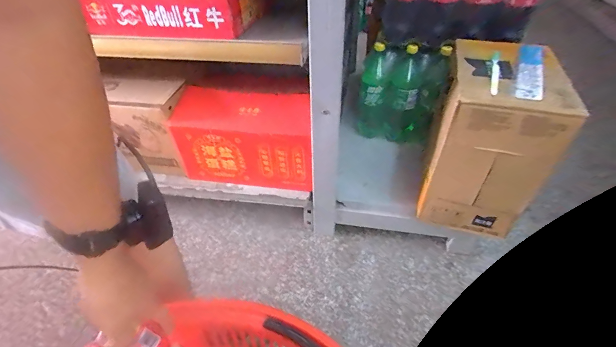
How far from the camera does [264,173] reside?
85.8 centimetres

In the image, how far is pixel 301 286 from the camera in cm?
82.9

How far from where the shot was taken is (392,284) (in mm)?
826

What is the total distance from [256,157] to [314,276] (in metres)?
0.350

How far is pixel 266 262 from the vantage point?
2.892ft

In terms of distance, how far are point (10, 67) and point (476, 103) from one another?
0.619m

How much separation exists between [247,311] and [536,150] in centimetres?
56.4

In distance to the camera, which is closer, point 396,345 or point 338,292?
point 396,345

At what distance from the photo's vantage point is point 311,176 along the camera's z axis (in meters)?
0.837

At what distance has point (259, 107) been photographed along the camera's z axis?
0.828 m

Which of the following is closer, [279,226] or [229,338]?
[229,338]

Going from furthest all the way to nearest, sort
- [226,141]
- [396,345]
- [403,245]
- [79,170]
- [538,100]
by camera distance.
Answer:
[403,245] → [226,141] → [396,345] → [538,100] → [79,170]

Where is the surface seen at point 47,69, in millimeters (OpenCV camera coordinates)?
(-167, -67, 207)

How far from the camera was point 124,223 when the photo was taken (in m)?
0.300

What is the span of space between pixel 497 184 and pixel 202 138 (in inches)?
27.06

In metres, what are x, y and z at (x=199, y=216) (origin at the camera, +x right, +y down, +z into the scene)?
(-0.338, 0.133, 1.000)

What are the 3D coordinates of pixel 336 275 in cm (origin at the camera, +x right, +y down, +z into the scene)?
(7.5, 27.1, 85.1)

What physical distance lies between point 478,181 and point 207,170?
67.2cm

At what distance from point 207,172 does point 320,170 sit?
0.319 m

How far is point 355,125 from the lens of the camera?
112.8cm

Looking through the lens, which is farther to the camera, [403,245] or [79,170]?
[403,245]

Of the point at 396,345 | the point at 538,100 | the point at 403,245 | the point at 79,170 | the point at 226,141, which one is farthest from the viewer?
the point at 403,245

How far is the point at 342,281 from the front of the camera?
2.749 ft
